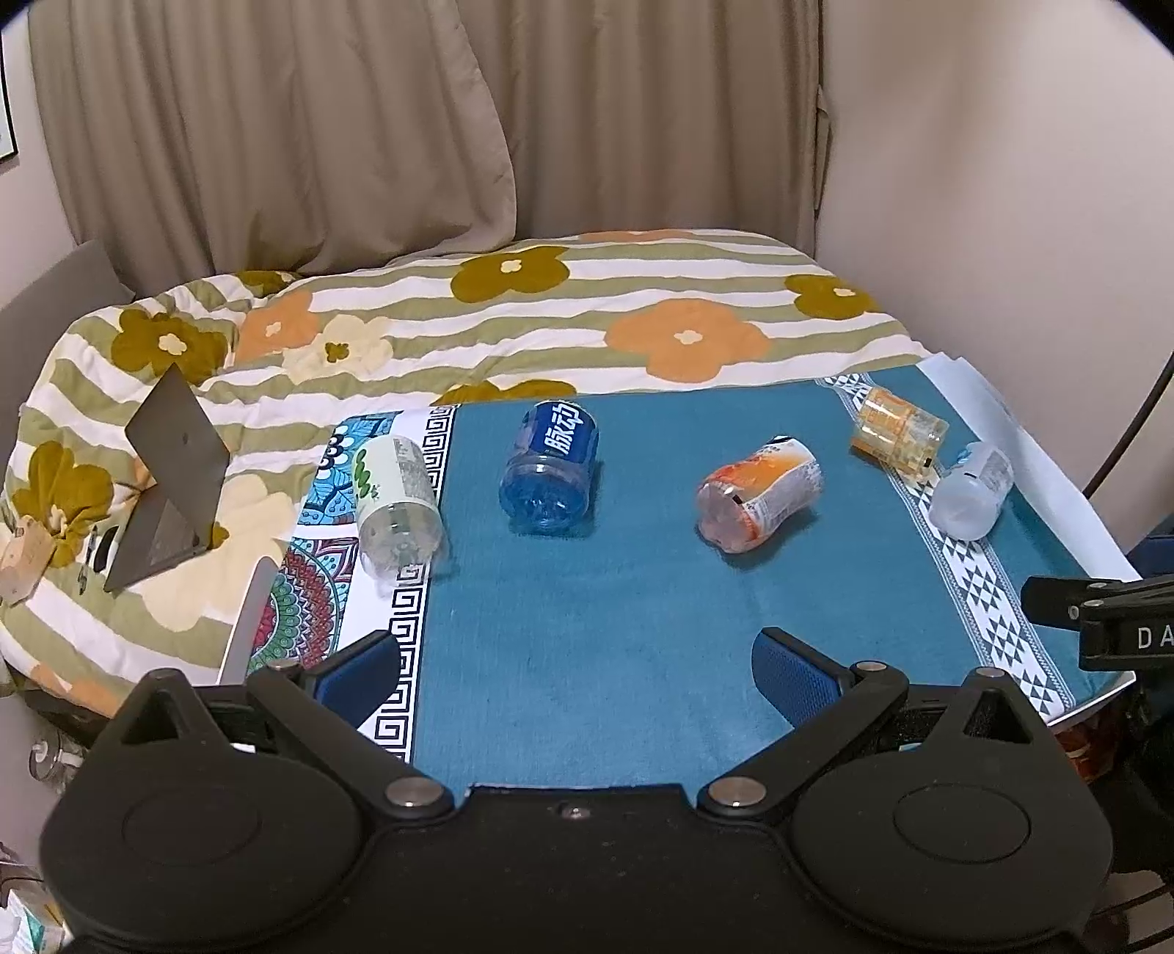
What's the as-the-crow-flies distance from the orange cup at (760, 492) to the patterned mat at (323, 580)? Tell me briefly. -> 32.2 cm
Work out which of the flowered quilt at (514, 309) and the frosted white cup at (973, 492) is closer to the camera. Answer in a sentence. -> The frosted white cup is nearer.
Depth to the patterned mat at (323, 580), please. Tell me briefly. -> Depth: 38.6 cm.
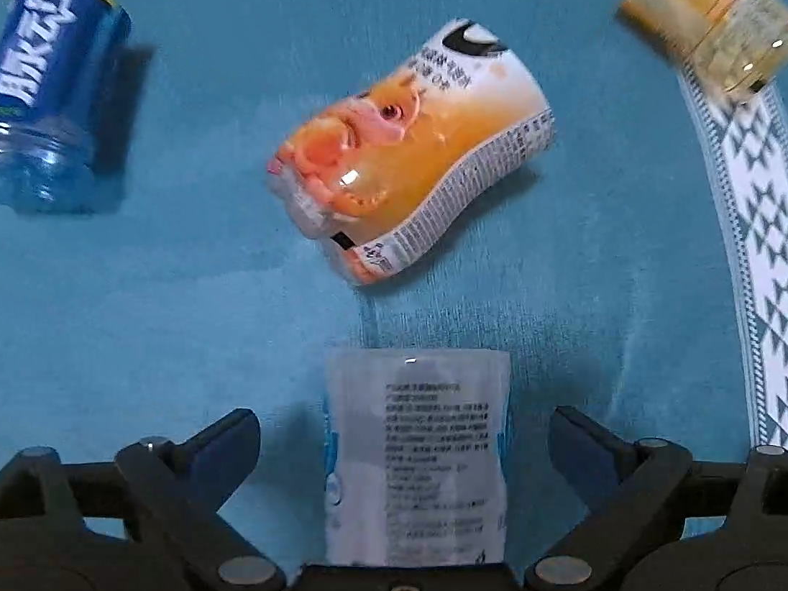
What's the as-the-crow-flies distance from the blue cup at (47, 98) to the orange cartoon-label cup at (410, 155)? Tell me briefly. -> 13.6 cm
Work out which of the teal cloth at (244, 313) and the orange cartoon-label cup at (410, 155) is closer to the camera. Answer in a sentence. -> The orange cartoon-label cup is nearer.
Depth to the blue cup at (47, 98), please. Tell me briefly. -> Depth: 15.5 cm.
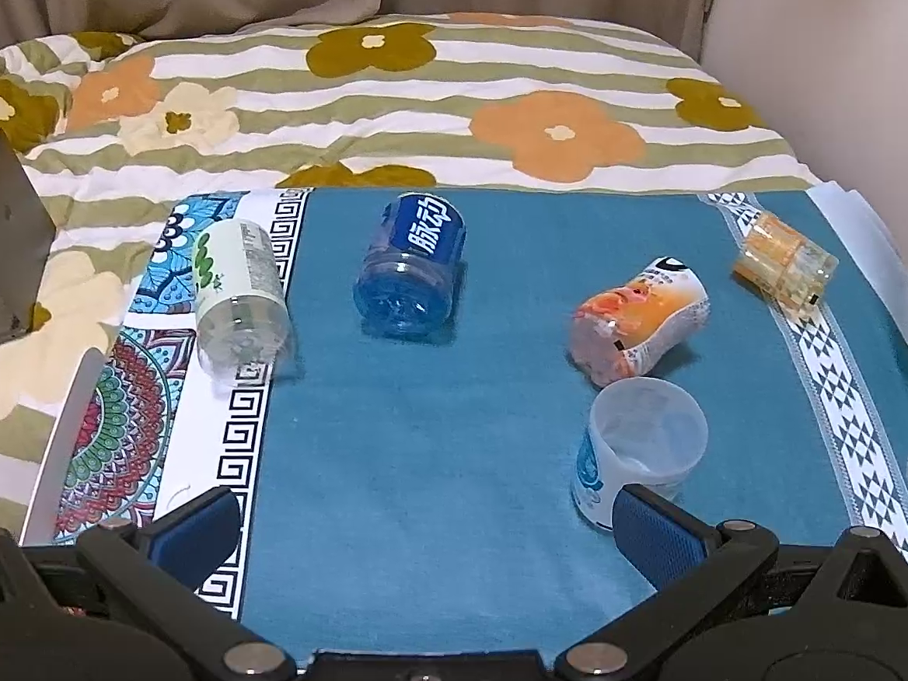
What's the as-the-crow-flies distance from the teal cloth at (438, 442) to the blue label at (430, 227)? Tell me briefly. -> 14.1 cm
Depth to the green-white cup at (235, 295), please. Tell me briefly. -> Depth: 33.9 cm.
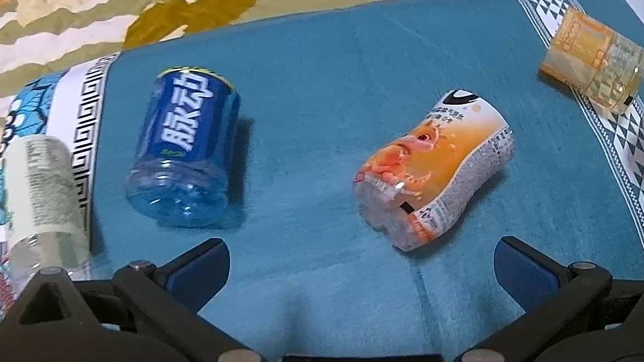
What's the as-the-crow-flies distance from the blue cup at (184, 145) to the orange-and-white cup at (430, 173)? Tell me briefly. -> 13.5 cm
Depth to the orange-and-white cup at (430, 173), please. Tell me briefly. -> Depth: 20.7 cm.
